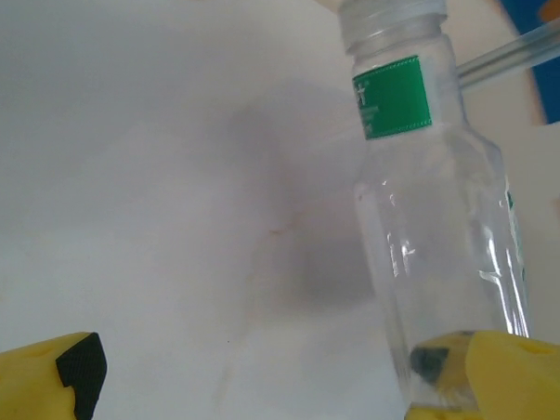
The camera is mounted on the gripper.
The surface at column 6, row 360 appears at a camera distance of 7.4 centimeters.
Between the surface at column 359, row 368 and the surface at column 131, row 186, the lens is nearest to the surface at column 131, row 186.
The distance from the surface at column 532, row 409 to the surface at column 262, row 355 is 17.0 centimeters.
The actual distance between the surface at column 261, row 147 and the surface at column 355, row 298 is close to 14.9 centimeters.
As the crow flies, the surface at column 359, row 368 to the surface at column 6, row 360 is 26.5 centimeters.
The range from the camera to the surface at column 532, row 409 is 7.0 centimeters.
